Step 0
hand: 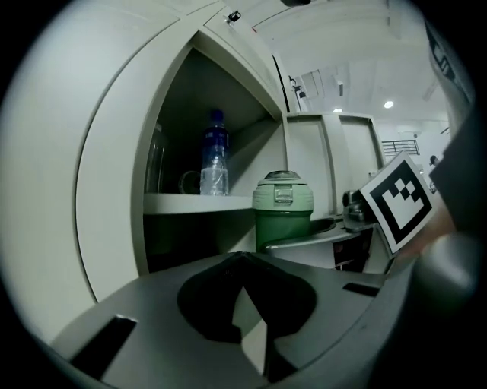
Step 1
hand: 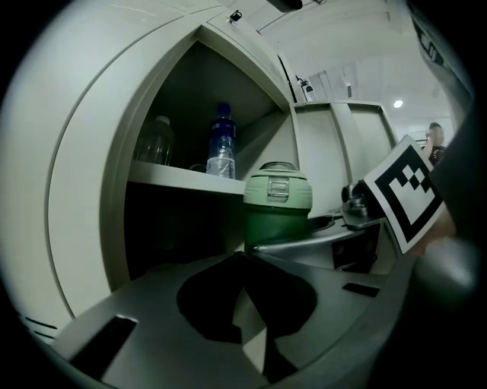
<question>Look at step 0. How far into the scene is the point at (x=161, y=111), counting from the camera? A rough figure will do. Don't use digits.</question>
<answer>two hundred seventeen millimetres</answer>
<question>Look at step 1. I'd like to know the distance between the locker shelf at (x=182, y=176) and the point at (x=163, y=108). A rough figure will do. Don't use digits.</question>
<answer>two hundred ninety millimetres</answer>
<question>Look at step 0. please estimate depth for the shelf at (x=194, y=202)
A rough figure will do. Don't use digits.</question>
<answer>one hundred thirty millimetres</answer>
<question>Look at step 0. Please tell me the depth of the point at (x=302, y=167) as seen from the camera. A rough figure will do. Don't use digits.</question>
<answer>two hundred thirty-nine millimetres</answer>
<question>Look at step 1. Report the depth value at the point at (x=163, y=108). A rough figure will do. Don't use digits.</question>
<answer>two hundred twenty-eight millimetres</answer>
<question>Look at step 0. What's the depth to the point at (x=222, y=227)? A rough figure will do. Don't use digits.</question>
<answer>three hundred eighty-eight millimetres</answer>
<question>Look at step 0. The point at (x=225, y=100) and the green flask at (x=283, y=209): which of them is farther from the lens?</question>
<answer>the point at (x=225, y=100)</answer>
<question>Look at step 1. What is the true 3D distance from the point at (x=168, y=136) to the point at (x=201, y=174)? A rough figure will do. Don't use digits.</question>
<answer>two hundred nine millimetres</answer>
